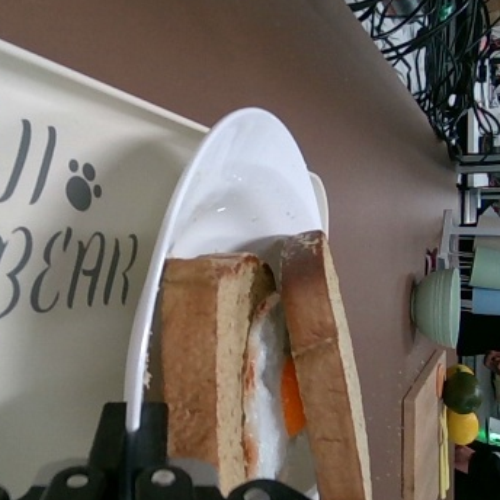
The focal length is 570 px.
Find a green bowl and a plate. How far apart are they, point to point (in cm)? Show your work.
Green bowl: pixel (436, 295), depth ≈ 80.5 cm
Plate: pixel (246, 194), depth ≈ 25.7 cm
Difference in the image plane ≈ 36.9 cm
Depth difference = 80.5 - 25.7 = 54.8 cm
Distance = sqrt(difference in the image plane^2 + depth difference^2) = sqrt(36.9^2 + 54.8^2) = 66.1 cm
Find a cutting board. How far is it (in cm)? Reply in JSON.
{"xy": [420, 401], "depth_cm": 82.3}
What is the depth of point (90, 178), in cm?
22.2
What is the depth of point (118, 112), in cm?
23.2
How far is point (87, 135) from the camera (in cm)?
22.1
